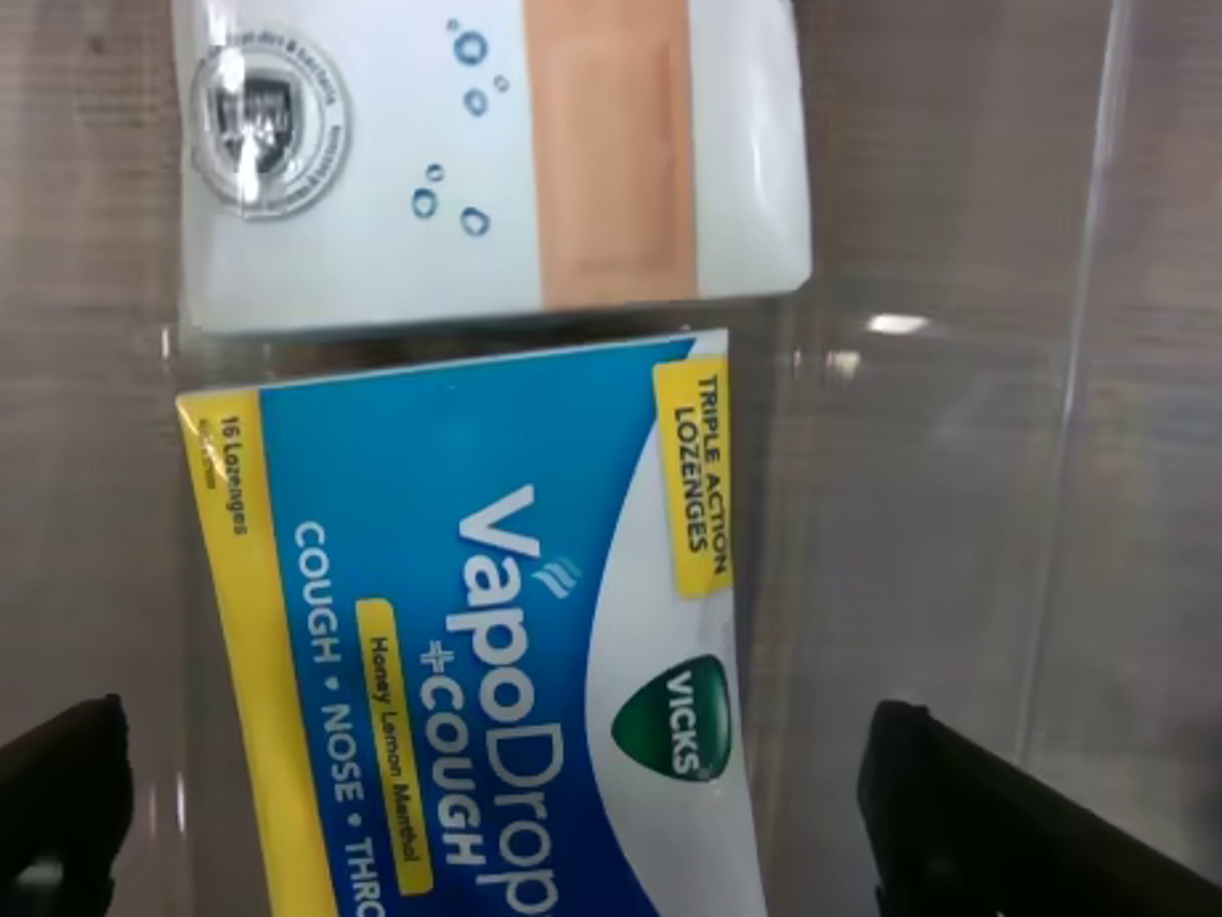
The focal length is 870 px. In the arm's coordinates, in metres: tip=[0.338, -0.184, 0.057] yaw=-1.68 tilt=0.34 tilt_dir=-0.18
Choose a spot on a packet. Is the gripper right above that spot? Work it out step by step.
Packet: at (466, 514)
Where the gripper would land: (488, 662)
Offset right in the picture ≈ -0.003 m
Offset up in the picture ≈ 0.021 m
Picture right, in the arm's axes = (cos(yaw), sin(yaw)) = (cos(-1.68), sin(-1.68)) = (-0.109, -0.994)
Picture up, in the arm's axes = (-sin(yaw), cos(yaw)) = (0.994, -0.109)
Move = offset right * picture right + offset up * picture up = -0.003 * (-0.109, -0.994) + 0.021 * (0.994, -0.109) = (0.021, 0.001) m
New position = tip + move = (0.338, -0.184) + (0.021, 0.001) = (0.359, -0.183) m
Length of the move = sqrt(0.021^2 + 0.001^2) = 0.021 m
Lined up (within 0.02 m)? 0.021 >= 0.02, so no
